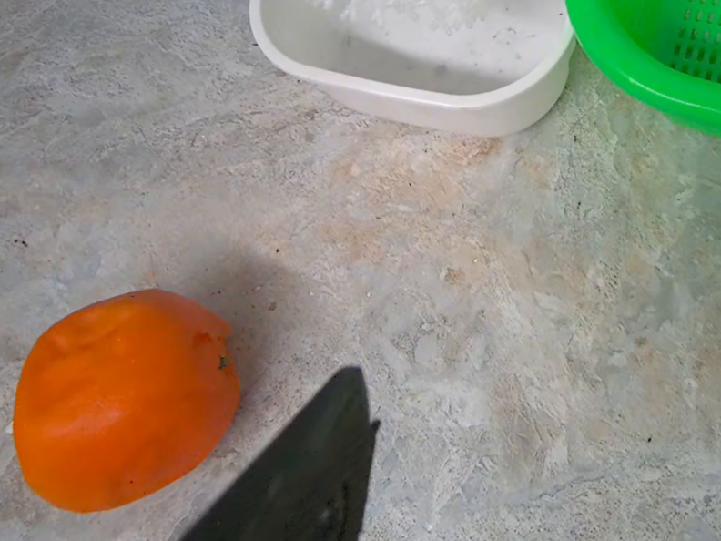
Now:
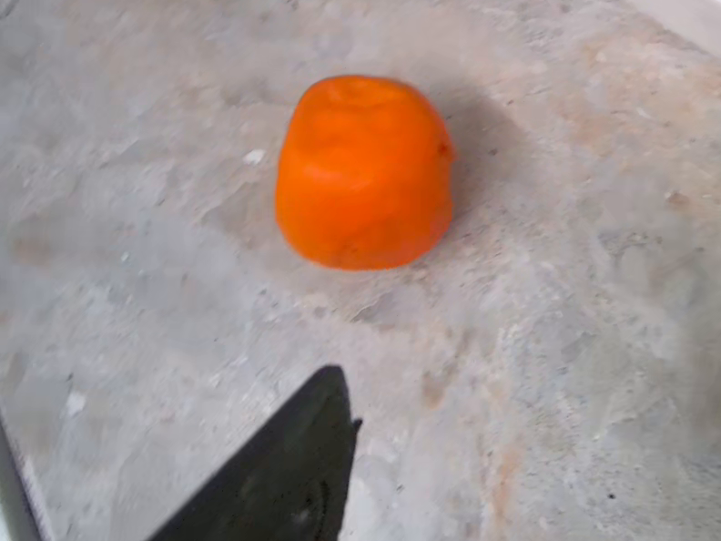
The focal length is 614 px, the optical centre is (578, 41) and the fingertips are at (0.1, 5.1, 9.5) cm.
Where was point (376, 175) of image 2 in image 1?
[124, 403]
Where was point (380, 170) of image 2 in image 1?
[127, 397]
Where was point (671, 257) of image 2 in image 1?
[458, 330]
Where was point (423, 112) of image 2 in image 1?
[168, 313]
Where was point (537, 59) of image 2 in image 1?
[295, 197]
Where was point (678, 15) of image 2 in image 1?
[404, 113]
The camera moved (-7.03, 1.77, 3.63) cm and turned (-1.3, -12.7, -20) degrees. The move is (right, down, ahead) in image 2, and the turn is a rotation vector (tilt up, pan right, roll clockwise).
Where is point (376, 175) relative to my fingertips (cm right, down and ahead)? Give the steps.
In image 1: (124, 403)
Lens distortion: small
Corrected for the turn = (124, 403) rotated by (1.3, 12.7, 20) degrees = (233, 208)
Parallax in x = 233 − 376 = -143 px
Pixels from centre = 233 − 578 = -345 px
Depth = (focal length × move right − pixels from centre × move ahead) ÷ parallax = (614 × (-7.03) − (-345) × 3.63) ÷ (-143) = (-4316.42 − (-1252.35)) ÷ (-143) = -3064.07 ÷ (-143) = 21.4 cm
Right of the camera ≈ -7.0 cm
Down from the camera ≈ 4.3 cm
Offset = (right, down, depth) − fingertips = (-7.0, 4.3, 21.4) − (0.1, 5.1, 9.5) = (-7.1, -0.8, 11.9) cm
If I closed now, would that point be between the fingertips? no
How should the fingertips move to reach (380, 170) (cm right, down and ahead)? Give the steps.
In image 1: (127, 397)
Lens distortion: small
Corrected for the turn = (127, 397) rotated by (1.3, 12.7, 20) degrees = (236, 204)
Parallax in x = 236 − 380 = -144 px
Pixels from centre = 236 − 578 = -342 px
Depth = (focal length × move right − pixels from centre × move ahead) ÷ parallax = (614 × (-7.03) − (-342) × 3.63) ÷ (-144) = (-4316.42 − (-1241.46)) ÷ (-144) = -3074.96 ÷ (-144) = 21.4 cm
Right of the camera ≈ -6.9 cm
Down from the camera ≈ 4.2 cm
Offset = (right, down, depth) − fingertips = (-6.9, 4.2, 21.4) − (0.1, 5.1, 9.5) = (-7.0, -0.9, 11.9) cm
If I closed now, would that point be between the fingertips? no
